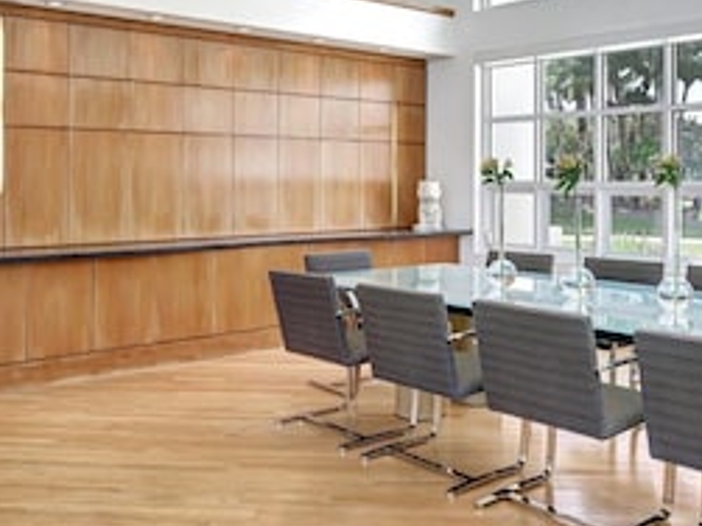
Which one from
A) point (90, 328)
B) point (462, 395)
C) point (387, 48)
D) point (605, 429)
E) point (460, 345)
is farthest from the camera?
point (387, 48)

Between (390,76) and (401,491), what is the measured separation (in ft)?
18.4

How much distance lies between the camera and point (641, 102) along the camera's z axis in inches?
289

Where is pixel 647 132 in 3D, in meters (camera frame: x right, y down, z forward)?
(2.62, -1.16, 7.30)

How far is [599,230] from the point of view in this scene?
7776mm

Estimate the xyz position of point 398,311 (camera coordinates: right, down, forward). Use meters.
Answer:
(0.23, 0.22, 4.05)

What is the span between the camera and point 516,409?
3.58m

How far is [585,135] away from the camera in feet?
25.7

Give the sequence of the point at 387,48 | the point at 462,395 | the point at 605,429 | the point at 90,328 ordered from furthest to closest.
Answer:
the point at 387,48 → the point at 90,328 → the point at 462,395 → the point at 605,429

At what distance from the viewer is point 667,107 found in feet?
23.3

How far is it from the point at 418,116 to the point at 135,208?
3407 millimetres

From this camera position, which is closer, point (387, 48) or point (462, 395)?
point (462, 395)

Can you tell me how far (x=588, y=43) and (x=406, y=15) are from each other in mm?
1864

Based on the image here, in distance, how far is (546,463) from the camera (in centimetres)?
410

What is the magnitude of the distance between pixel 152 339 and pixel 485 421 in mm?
2832

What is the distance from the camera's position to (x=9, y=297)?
19.5 feet

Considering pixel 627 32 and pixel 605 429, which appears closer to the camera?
pixel 605 429

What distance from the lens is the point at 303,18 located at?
738 cm

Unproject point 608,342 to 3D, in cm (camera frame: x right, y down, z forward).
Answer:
(118, 35, 387)

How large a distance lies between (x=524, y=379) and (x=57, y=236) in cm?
436

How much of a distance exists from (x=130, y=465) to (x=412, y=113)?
219 inches

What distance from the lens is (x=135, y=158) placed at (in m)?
6.96

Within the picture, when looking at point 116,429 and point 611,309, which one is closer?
point 611,309
